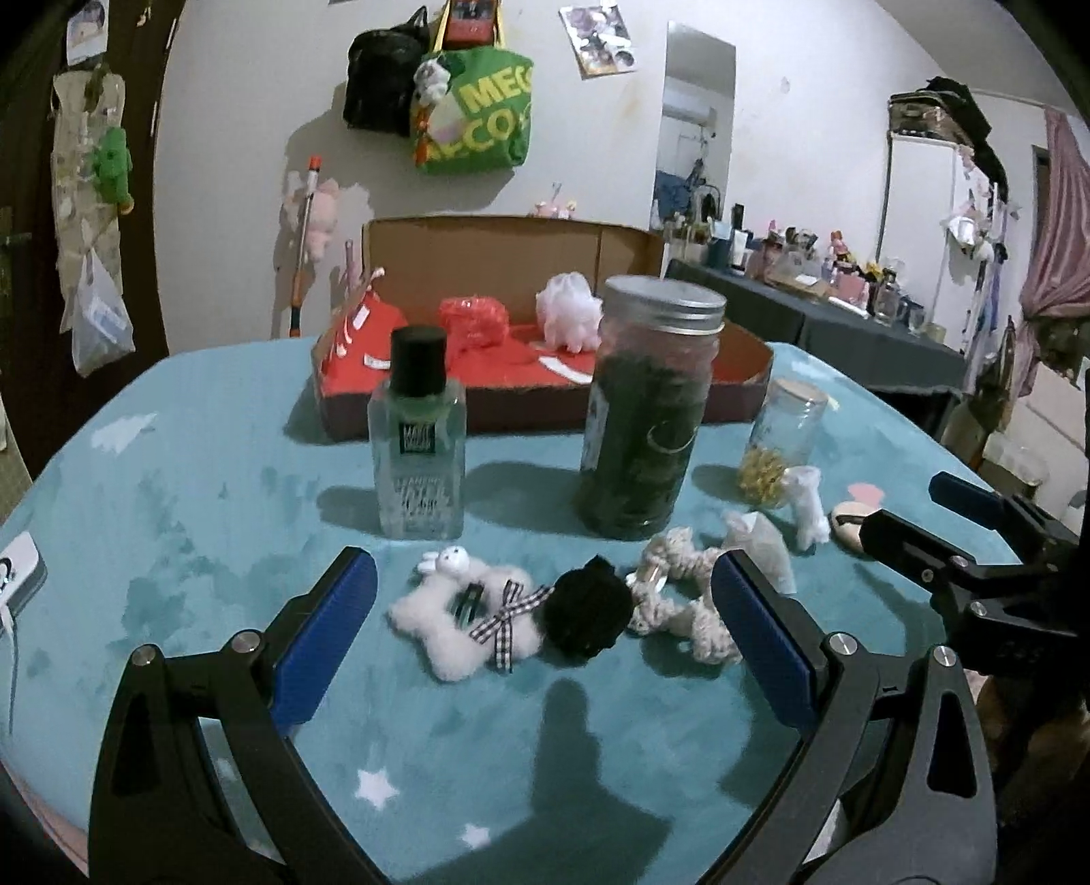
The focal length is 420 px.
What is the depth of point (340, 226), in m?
1.054
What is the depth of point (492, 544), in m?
0.206
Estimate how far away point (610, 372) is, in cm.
18.3
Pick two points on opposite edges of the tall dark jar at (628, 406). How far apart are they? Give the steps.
True size ≈ 5.4 cm
Edge pixels: (588, 401), (702, 417)
Size in the image = sqrt((702 - 588)^2 + (417 - 401)^2) = 115 px
